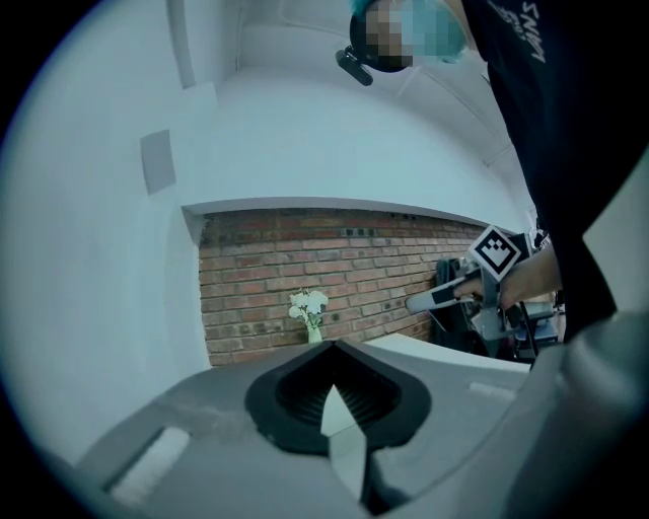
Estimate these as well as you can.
Given the spot at (437, 183) and the spot at (295, 273), return the one closer to the camera. -> The spot at (295, 273)
Given the spot at (370, 136) and the spot at (219, 168), return the one closer to the camera. -> The spot at (219, 168)
Estimate how far the spot at (219, 168) lies from the spot at (406, 268) in the physical scene. -> About 1046 mm
Depth to the spot at (345, 252), please. -> About 741 mm
